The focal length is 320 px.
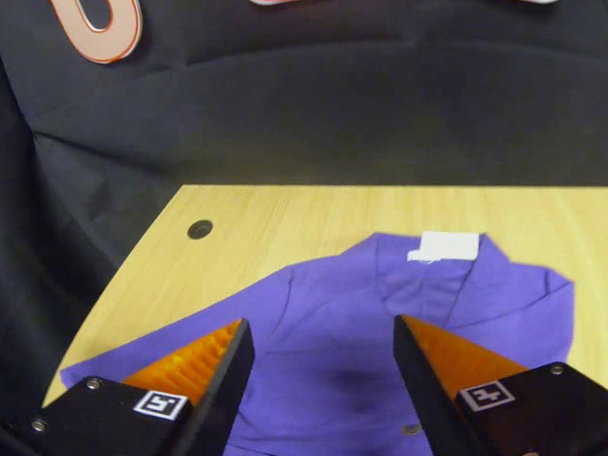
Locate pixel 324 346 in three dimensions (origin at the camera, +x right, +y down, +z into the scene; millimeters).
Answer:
(23, 159, 338)

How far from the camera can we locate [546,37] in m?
0.20

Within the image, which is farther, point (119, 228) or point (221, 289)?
point (119, 228)

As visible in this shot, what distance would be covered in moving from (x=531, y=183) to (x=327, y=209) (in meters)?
0.40

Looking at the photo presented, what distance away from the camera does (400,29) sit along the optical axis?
0.27 m

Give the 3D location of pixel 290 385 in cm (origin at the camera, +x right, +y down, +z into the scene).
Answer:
(-1.6, 20.4, 30.6)

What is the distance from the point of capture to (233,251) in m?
0.52

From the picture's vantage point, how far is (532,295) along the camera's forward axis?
0.32 meters

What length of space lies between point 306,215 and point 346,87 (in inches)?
10.46

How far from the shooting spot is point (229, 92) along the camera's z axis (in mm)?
416

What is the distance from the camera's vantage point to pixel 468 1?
207 millimetres

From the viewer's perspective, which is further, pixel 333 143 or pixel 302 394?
pixel 333 143

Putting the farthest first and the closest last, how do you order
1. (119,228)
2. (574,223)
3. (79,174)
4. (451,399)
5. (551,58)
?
(119,228), (79,174), (574,223), (551,58), (451,399)

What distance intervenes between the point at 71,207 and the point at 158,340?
0.48 metres

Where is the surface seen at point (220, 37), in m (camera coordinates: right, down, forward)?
(-0.116, -0.286, 0.328)

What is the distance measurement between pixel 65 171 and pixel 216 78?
1.482 ft

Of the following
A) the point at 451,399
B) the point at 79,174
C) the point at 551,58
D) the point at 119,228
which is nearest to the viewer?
the point at 451,399

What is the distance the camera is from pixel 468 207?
0.48 m

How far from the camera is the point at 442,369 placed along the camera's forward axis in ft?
0.30

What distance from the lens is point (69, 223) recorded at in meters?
0.64

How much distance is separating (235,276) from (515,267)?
1.396ft

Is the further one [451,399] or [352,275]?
[352,275]

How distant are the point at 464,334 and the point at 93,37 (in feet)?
2.46
